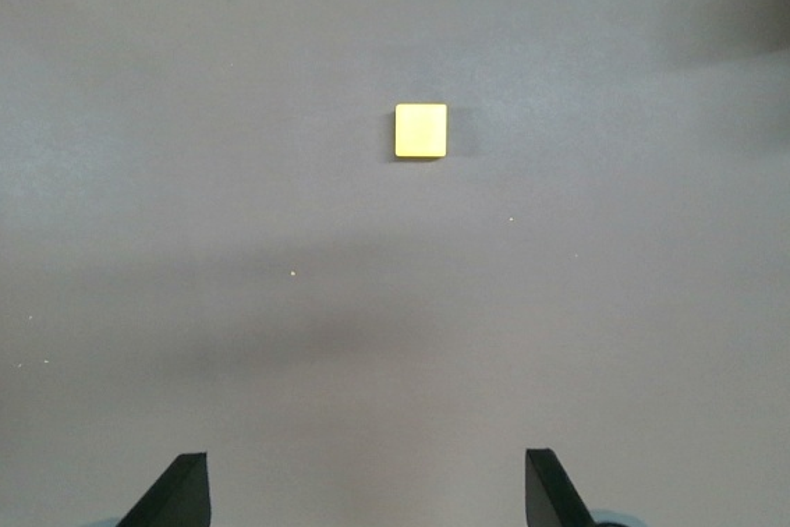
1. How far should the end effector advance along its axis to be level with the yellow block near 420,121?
38.3 centimetres
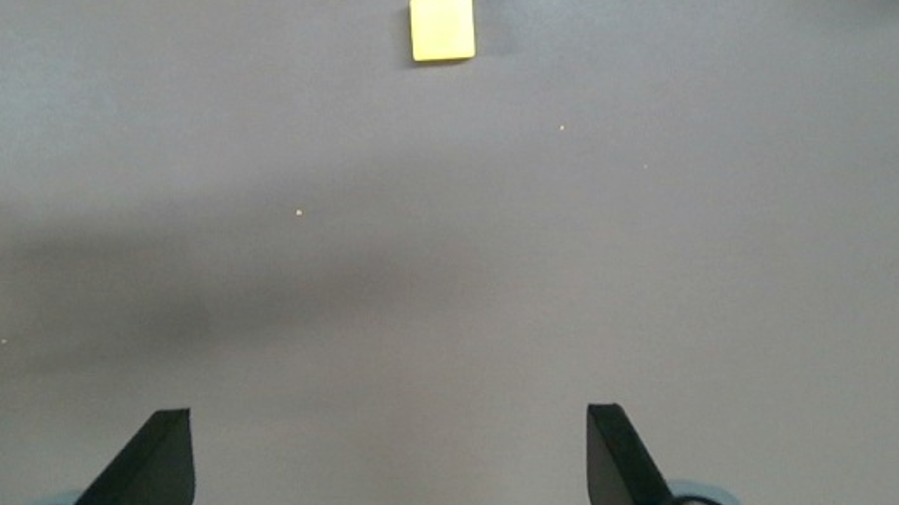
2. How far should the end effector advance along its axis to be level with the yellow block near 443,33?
39.2 centimetres
